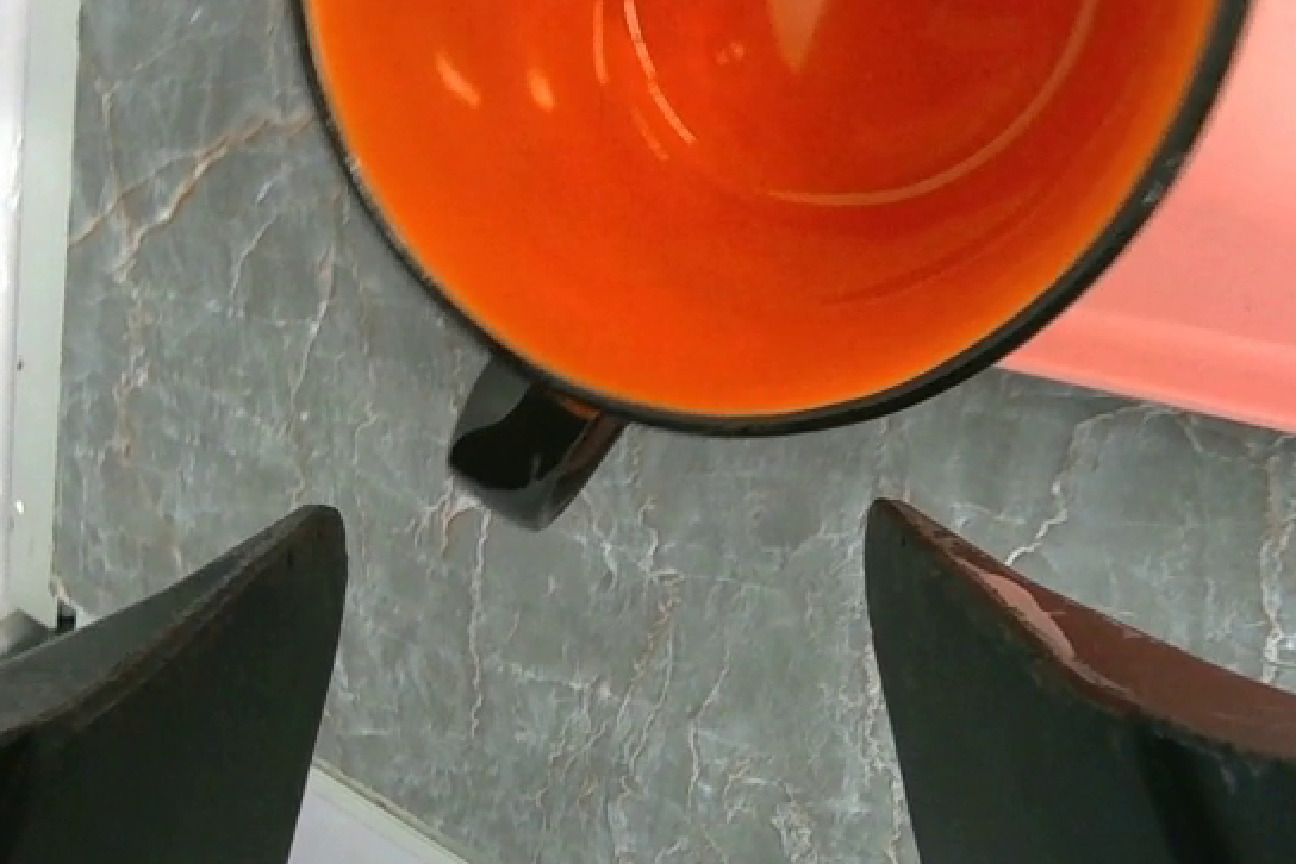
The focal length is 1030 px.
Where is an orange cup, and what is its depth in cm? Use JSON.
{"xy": [763, 79], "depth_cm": 17.0}
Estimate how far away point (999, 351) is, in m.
0.091
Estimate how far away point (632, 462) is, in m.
0.215
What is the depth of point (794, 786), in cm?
23.0
